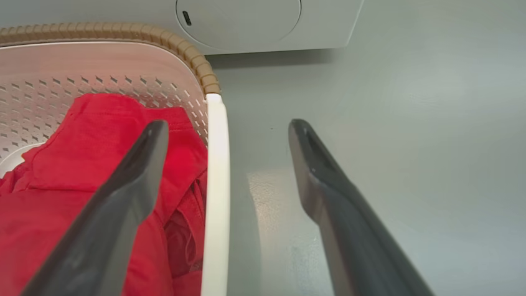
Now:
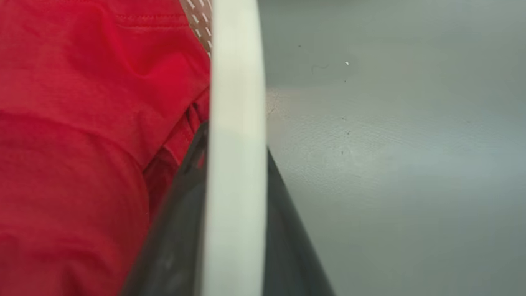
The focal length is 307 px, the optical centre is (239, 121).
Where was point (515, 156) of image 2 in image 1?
[430, 200]
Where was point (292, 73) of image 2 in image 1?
[264, 155]
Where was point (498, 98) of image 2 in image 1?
[410, 160]
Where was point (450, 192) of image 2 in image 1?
[390, 232]
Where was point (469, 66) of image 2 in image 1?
[386, 140]
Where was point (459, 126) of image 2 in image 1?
[386, 182]
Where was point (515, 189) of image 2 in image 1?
[436, 224]
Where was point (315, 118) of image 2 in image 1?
[284, 186]
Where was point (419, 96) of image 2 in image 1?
[355, 164]
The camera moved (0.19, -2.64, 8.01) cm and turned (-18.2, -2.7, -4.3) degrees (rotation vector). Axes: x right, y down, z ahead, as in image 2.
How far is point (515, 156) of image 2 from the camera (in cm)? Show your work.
In image 1: (430, 200)
Lens distortion: too large to triangulate
Estimated depth ≈ 19.5 cm
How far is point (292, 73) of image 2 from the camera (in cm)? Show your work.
In image 1: (264, 155)
Lens distortion: small
With the camera's turn undone = (264, 155) rotated by (18.2, 2.7, 4.3) degrees = (280, 59)
Parallax in y = 59 - 73 = -14 px
Pixels from centre = 59 - 121 = -62 px
Depth = (focal length * move down - pixels from centre * move ahead) / parallax = (307 * (-2.64) - (-62) * 8.01) / (-14) = (-810.48 - (-496.62)) / (-14) = -313.86 / (-14) = 22.4 cm
